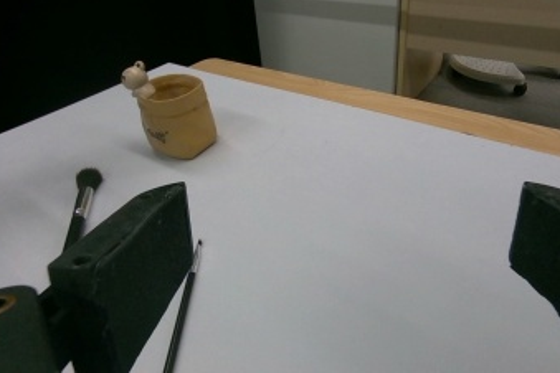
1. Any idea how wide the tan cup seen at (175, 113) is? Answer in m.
0.077 metres
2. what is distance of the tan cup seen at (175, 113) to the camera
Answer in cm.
38.3 centimetres
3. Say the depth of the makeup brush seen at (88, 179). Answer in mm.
383 millimetres
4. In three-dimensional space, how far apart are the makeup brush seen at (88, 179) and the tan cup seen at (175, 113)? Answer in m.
0.118 metres
